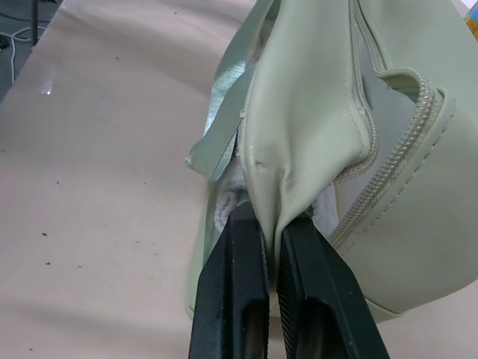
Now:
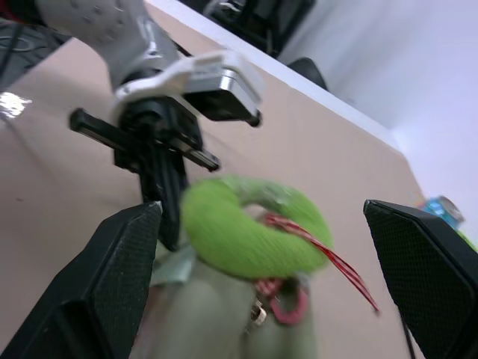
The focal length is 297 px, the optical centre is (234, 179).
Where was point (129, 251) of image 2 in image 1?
on the gripper
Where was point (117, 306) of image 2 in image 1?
on the gripper
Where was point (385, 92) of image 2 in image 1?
out of view
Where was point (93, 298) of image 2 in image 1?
on the gripper
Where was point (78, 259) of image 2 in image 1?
on the gripper
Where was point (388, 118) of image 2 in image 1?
out of view
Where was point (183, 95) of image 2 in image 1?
out of view
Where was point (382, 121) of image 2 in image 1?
out of view
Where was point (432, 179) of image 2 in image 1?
out of view
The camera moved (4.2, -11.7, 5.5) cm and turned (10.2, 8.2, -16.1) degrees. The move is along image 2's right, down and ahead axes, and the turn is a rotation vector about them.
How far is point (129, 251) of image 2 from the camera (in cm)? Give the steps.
In image 1: it moves with the camera, so can't triangulate
Estimated depth ≈ 7.4 cm
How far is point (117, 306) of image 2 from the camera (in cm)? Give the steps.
In image 1: it moves with the camera, so can't triangulate
Estimated depth ≈ 6.6 cm
